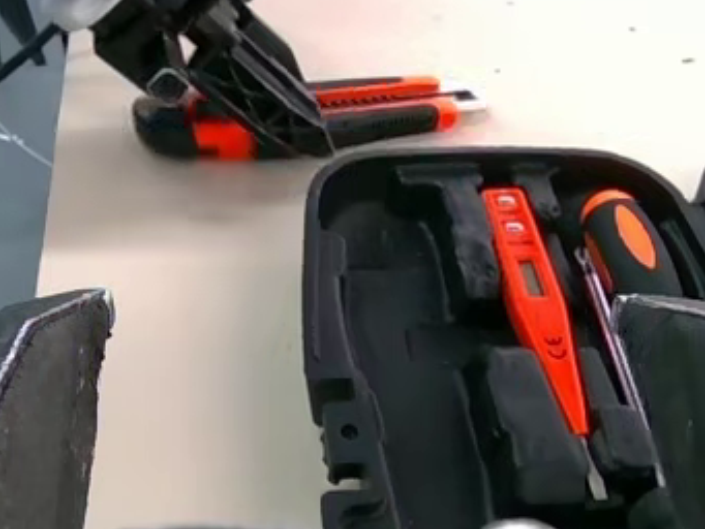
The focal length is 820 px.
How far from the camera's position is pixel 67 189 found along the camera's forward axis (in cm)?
30.8

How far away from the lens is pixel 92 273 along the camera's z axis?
10.93 inches

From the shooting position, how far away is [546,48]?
423 mm

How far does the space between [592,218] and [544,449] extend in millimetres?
101

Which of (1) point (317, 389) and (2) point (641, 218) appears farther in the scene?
(2) point (641, 218)

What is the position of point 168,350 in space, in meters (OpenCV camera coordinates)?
(-0.058, 0.027, 0.258)

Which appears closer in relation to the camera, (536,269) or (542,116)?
(536,269)

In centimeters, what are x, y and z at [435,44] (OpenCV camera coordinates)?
(4.1, -10.9, 41.3)

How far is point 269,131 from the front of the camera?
311 millimetres

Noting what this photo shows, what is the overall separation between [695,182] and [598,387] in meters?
0.153

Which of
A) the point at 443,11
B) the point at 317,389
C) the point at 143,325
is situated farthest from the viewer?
the point at 443,11

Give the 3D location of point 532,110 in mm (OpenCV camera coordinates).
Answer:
(82, -70, 381)

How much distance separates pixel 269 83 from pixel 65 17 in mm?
74

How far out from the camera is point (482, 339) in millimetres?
266

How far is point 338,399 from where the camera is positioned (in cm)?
22.6

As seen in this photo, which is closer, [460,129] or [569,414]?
[569,414]

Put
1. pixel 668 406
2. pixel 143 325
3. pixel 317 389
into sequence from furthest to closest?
pixel 143 325 → pixel 317 389 → pixel 668 406

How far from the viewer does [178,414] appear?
9.48 inches

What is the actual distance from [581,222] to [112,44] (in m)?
0.180

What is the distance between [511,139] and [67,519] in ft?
1.020

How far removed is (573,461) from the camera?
8.63 inches

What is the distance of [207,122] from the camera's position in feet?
1.026

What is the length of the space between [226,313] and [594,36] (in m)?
0.272
